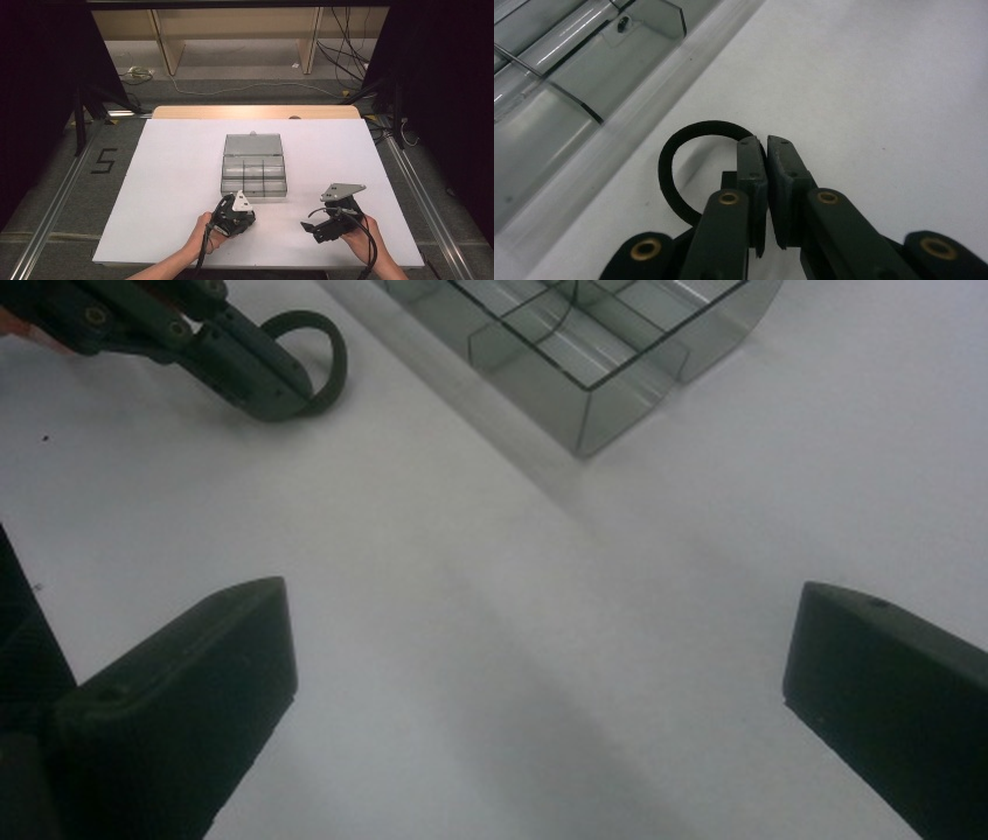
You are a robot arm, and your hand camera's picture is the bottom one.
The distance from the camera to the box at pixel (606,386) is 16 centimeters.
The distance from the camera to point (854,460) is 20 centimeters.
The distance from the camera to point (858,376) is 22 centimeters.
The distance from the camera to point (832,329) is 24 centimeters.
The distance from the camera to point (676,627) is 17 centimeters.
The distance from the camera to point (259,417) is 20 centimeters.
